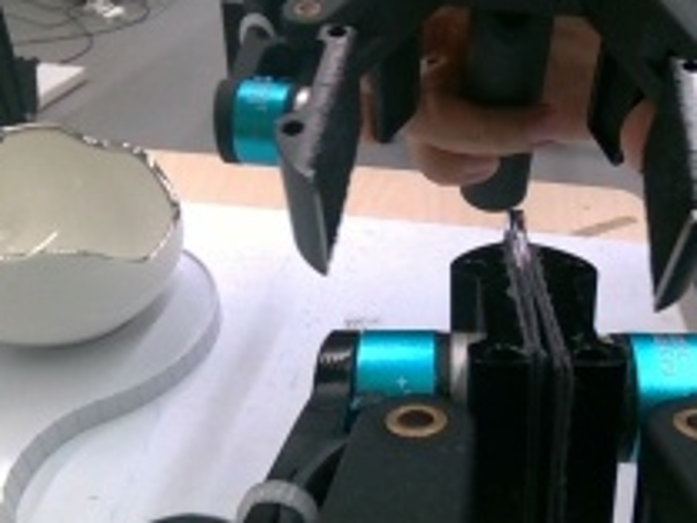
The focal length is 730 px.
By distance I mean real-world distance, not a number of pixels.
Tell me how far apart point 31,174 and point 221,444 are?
0.196 meters

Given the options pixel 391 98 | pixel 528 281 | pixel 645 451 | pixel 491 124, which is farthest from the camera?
pixel 491 124

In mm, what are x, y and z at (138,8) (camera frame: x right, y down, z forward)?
(-875, -1074, 3227)

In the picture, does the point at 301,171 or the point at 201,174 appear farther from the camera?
the point at 201,174

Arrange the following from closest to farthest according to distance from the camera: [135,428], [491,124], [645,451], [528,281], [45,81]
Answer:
[645,451] → [528,281] → [491,124] → [135,428] → [45,81]

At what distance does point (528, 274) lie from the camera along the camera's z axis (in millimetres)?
99

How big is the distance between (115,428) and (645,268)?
373 millimetres

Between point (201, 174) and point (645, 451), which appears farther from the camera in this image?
point (201, 174)

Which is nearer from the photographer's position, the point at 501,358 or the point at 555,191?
the point at 501,358

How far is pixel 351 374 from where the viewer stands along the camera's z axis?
0.283ft

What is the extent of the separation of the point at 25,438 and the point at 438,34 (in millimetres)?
286

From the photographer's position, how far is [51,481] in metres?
0.365

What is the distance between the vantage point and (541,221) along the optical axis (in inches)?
23.02

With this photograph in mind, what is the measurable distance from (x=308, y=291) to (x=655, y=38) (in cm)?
36.2

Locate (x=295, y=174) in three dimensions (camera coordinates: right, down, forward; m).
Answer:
(-0.009, -0.015, 0.126)

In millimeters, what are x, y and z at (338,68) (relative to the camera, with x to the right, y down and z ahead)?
(-1, -36, 137)

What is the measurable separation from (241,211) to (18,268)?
0.737 ft

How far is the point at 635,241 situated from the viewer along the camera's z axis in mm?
557

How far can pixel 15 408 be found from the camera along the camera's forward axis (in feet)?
1.268

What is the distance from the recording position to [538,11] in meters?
0.171

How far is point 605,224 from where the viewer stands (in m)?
0.582

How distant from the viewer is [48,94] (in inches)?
95.48

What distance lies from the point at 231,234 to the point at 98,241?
0.347 ft
